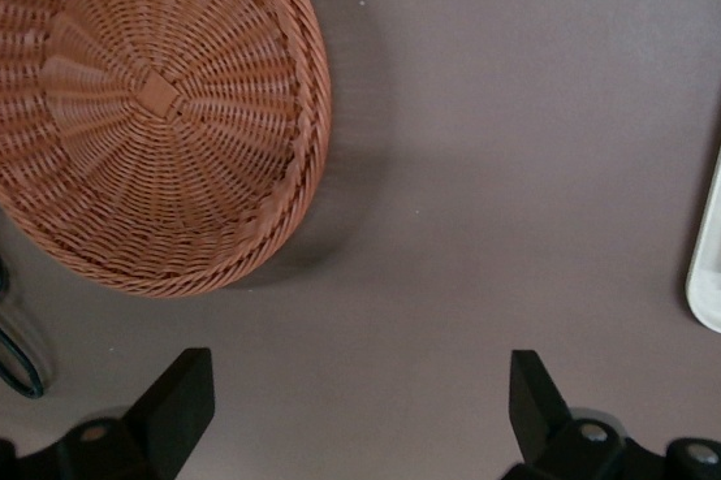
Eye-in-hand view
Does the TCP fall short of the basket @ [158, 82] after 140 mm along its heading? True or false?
true

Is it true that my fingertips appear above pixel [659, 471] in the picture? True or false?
true

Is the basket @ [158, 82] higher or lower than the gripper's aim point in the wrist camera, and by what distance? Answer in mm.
99 up

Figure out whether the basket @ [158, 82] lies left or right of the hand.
left

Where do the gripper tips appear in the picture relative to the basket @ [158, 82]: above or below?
below

